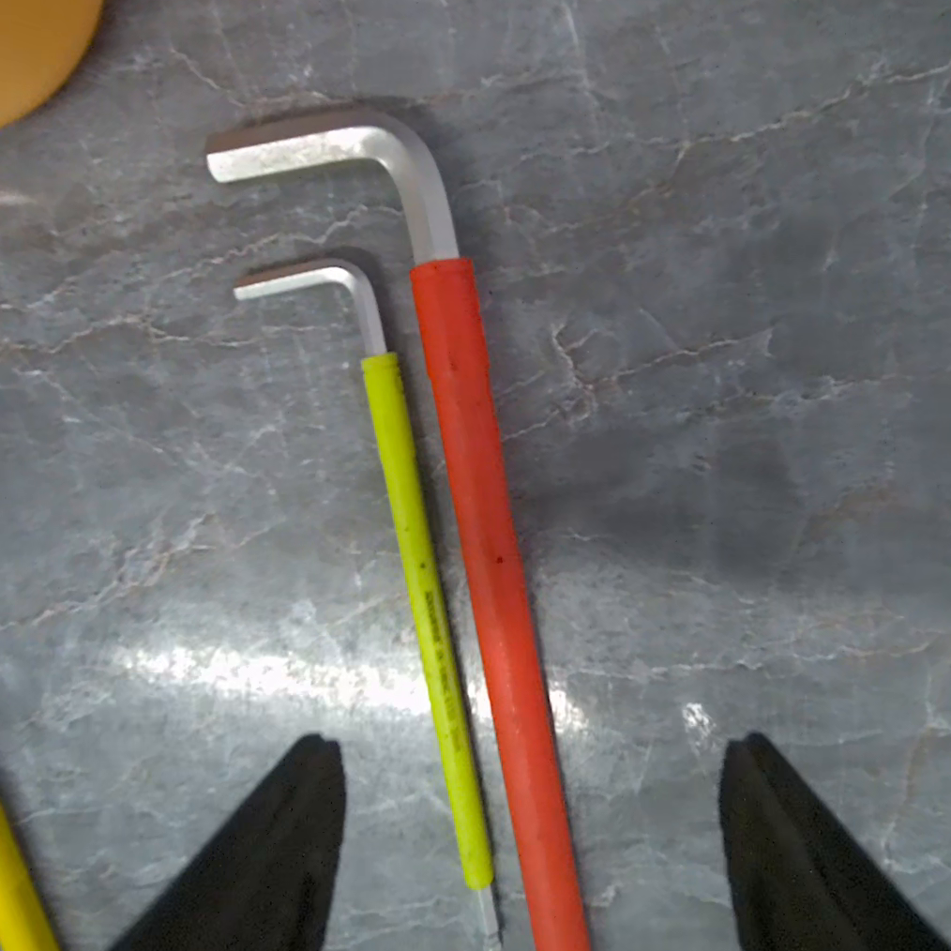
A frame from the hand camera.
Input: What lateral offset do the fingertips have to make up to be aligned with the lime hex key at <311, 274>? Round it. Answer in a sentence.
Output: Compared with the fingertips, the lime hex key at <311, 274> sits off to the side by 5 cm left.
Input: tcp to the lime hex key at <311, 274> along the approach axis, how far
Round it. Answer in a sentence.
Output: Moving straight along its axis, the tool tip reaches the level of the lime hex key at <311, 274> after 8 cm.
Input: From the end effector's own viewpoint, up or down to point at the lime hex key at <311, 274>? Answer in a sentence.
Output: As shown by the wrist cam, the gripper reaches the lime hex key at <311, 274> in aim by moving up.
